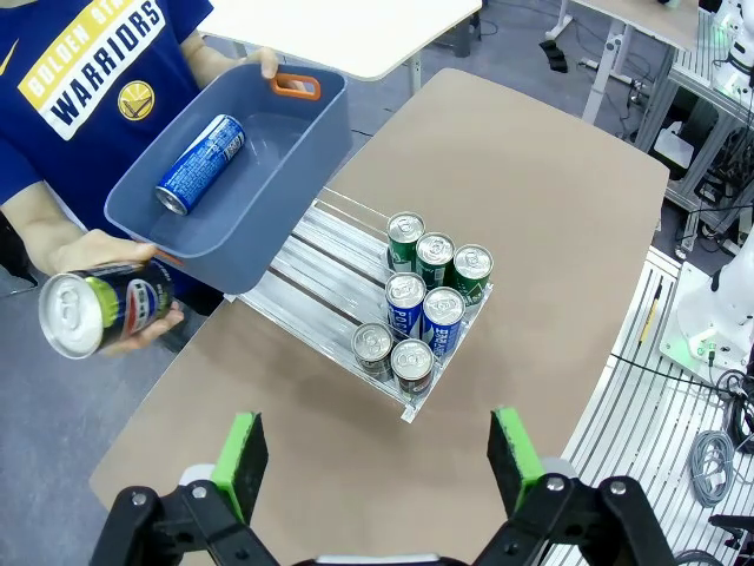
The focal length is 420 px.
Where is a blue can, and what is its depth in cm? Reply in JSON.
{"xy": [443, 305], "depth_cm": 51.4}
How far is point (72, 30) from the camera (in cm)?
38.7
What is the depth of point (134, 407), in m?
1.51
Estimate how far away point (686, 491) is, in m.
0.59
